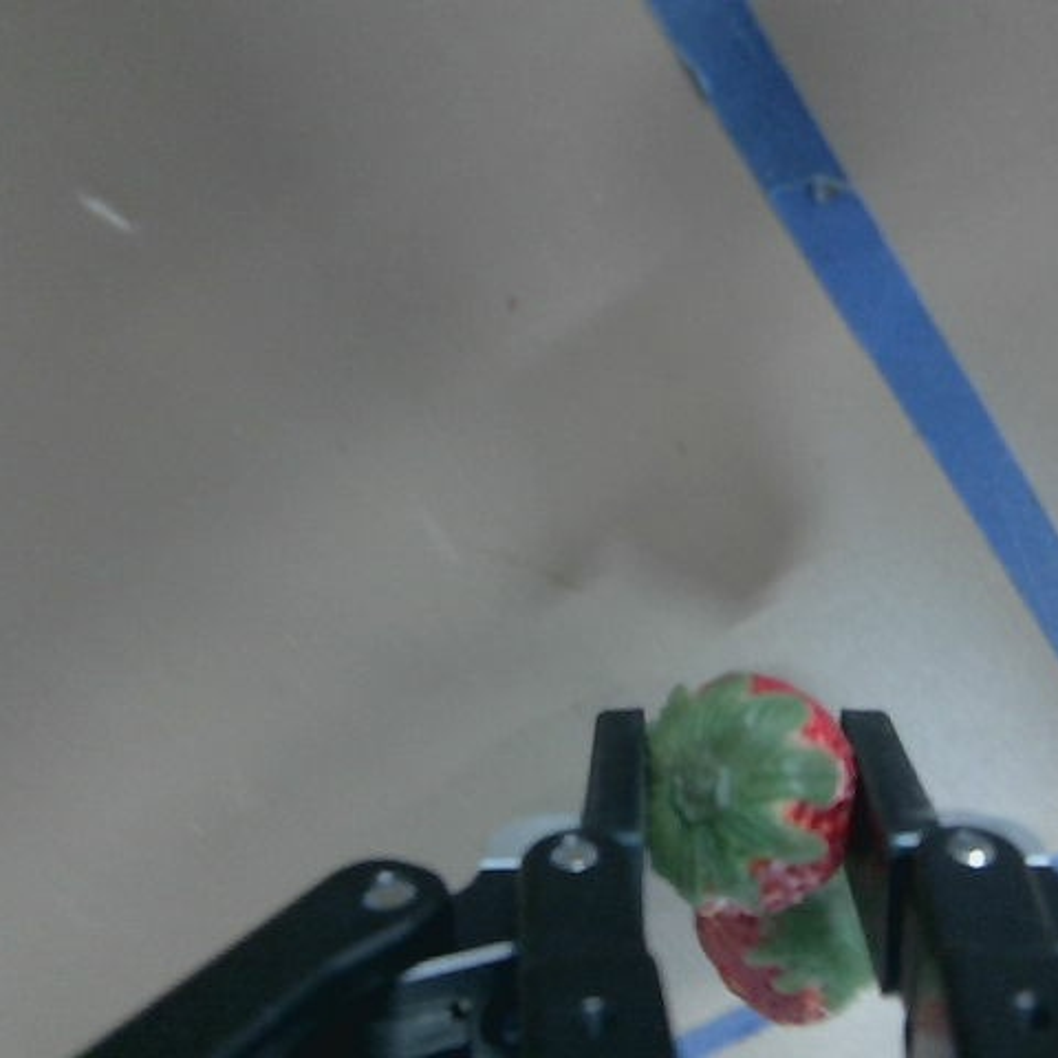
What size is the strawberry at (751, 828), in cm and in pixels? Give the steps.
Physical span ~ 3.0 cm
Edge pixels: (751, 675), (751, 913)
Span in the image = 913 - 675 = 238 px
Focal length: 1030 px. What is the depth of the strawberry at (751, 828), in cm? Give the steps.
Distance = focal length * physical span / span in the image = 1030 * 3.0 / 238 = 13.0 cm
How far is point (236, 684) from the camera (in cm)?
16.5
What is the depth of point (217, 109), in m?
0.122
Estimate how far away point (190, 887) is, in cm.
18.7
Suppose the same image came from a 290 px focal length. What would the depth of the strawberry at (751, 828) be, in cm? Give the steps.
Distance = focal length * physical span / span in the image = 290 * 3.0 / 238 = 3.7 cm
